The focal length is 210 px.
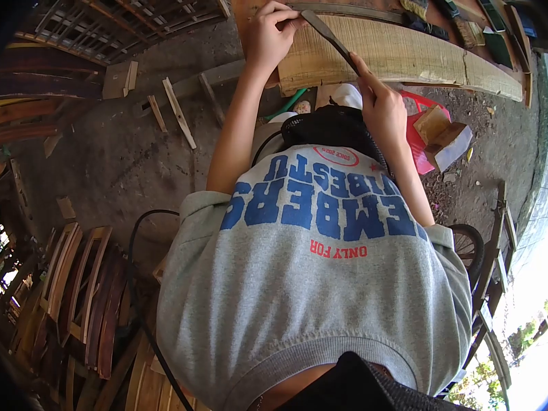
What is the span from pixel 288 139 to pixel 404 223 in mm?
226

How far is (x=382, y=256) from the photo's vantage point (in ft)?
0.58

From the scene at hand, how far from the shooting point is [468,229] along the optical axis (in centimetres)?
98.4

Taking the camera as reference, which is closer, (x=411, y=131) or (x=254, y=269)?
(x=254, y=269)

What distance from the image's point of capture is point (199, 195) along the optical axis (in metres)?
0.29

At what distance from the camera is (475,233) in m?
0.91

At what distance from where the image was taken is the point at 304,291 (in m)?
0.16

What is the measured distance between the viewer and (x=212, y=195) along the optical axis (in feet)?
0.96

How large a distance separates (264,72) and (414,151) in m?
0.79

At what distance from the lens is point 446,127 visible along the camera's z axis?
2.055ft

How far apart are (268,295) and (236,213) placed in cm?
8.3

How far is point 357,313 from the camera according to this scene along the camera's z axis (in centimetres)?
15.1

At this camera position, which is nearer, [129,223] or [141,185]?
[141,185]

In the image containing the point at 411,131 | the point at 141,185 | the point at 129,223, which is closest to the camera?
the point at 411,131

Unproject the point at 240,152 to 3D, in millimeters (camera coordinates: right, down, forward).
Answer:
(-50, -79, 306)

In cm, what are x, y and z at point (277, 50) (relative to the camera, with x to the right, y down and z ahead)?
(0.2, -21.3, 23.2)

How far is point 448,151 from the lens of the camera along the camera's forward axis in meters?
0.58

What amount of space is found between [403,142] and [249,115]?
227mm

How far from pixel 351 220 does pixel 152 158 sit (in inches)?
58.42

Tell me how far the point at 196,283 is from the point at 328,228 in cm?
13.9

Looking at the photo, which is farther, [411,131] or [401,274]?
[411,131]

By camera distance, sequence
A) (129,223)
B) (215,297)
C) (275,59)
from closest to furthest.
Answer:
(215,297) < (275,59) < (129,223)

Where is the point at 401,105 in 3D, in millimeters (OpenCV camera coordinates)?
(177, -143, 231)
